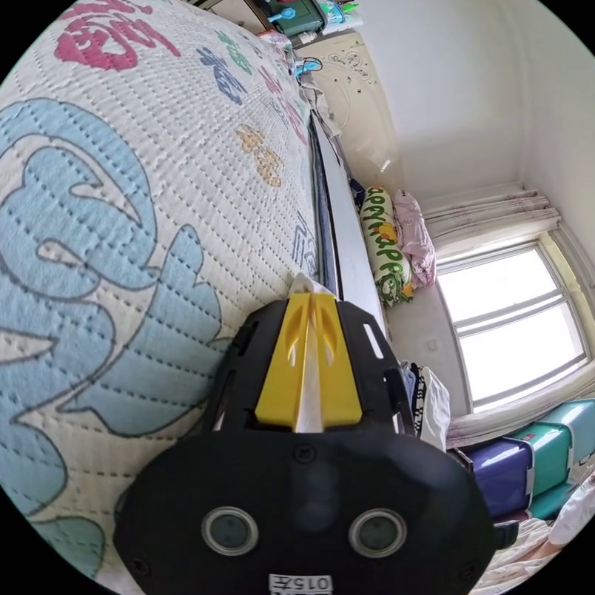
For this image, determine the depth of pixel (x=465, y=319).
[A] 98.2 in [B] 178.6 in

A

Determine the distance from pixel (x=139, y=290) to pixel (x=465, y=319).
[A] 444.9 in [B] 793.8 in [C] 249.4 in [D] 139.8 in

D

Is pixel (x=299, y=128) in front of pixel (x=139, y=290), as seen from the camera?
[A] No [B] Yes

A

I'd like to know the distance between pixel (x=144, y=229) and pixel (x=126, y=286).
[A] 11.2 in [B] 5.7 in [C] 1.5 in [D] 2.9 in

C

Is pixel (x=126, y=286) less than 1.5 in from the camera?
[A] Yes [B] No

B

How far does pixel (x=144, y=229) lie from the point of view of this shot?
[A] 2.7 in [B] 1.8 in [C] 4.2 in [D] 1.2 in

C

